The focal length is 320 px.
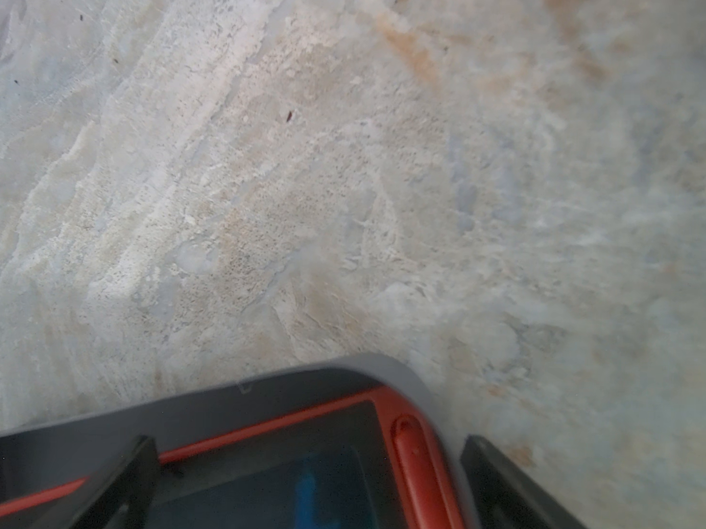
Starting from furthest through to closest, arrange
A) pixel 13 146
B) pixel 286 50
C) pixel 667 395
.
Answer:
pixel 13 146, pixel 286 50, pixel 667 395

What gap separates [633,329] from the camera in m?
0.099

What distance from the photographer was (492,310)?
0.107 meters

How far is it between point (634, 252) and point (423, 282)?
0.185 feet

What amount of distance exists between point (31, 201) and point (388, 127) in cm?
20.9

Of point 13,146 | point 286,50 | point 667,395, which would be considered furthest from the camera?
point 13,146

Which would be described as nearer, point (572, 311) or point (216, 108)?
point (572, 311)

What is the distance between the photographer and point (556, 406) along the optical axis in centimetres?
10.3

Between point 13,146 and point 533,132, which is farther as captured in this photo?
point 13,146

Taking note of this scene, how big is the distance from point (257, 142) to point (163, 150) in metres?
0.052

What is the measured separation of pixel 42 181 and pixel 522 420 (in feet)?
0.840

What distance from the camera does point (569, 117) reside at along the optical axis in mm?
105

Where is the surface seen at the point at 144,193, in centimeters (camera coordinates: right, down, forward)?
(-10.3, -3.3, 14.7)

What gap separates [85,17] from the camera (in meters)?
0.162

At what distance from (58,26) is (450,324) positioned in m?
0.256

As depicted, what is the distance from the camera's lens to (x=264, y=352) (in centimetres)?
12.6

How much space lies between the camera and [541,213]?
0.106 meters

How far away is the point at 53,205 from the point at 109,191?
4.8cm

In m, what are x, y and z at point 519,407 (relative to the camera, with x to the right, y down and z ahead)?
(0.049, 0.041, 0.105)

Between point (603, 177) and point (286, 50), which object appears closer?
point (603, 177)

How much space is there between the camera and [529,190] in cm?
10.7

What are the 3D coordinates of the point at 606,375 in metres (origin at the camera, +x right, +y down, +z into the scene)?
(0.070, 0.029, 0.100)

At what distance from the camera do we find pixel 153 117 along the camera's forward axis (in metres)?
0.146
